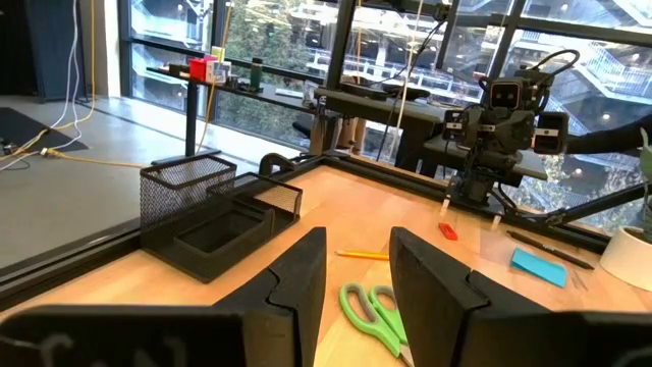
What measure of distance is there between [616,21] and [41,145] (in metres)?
4.436

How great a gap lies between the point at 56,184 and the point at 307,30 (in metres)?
2.297

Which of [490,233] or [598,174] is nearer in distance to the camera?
[490,233]

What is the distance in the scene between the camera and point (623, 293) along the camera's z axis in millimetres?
504

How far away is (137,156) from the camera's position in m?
2.743

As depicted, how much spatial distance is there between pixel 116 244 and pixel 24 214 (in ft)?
6.496

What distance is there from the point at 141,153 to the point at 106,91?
61.61 inches

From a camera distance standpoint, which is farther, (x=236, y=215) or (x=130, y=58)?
(x=130, y=58)

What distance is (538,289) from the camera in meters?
0.472

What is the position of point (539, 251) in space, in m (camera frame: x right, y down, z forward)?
(0.382, 0.116, 0.593)

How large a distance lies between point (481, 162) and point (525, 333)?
699 mm

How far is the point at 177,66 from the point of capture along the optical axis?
2.363 meters

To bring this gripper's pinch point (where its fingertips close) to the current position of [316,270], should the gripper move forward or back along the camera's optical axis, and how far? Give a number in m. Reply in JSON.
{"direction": "back", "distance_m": 0.032}

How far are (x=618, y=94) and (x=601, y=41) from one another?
0.411 metres

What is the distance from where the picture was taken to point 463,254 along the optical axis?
53.1 centimetres

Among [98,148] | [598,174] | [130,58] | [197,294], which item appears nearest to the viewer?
[197,294]

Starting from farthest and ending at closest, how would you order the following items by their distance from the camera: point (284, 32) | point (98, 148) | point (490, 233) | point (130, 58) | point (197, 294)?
point (130, 58) → point (284, 32) → point (98, 148) → point (490, 233) → point (197, 294)

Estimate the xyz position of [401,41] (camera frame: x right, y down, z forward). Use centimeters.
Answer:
(57.5, -115.0, 258.6)

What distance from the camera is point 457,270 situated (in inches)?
2.93

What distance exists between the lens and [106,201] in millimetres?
2060

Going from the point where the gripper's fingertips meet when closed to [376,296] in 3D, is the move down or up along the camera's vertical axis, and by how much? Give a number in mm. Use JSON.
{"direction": "down", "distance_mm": 108}

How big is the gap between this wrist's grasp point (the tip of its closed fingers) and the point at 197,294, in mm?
289

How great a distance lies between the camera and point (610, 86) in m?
2.346

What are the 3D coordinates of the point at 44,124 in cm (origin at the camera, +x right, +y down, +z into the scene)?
(-255.9, -56.3, 293.4)

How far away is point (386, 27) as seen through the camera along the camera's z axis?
258.8cm

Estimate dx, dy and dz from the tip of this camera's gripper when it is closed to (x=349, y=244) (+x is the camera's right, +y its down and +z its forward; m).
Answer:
(0.022, 0.066, 0.388)

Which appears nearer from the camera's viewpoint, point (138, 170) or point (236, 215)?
point (236, 215)
